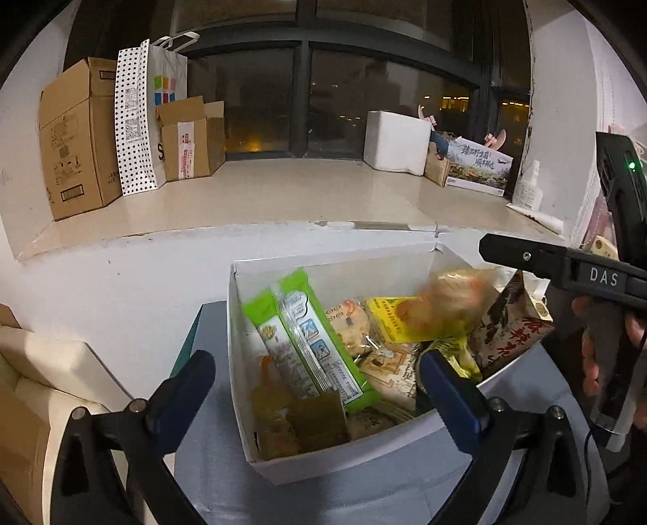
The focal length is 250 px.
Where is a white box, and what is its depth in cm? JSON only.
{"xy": [396, 144], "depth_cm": 60.6}
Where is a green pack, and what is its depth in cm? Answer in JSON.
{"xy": [358, 394], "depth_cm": 19.4}
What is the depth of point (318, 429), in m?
0.188
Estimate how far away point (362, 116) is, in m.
0.708
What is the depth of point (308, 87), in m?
0.615
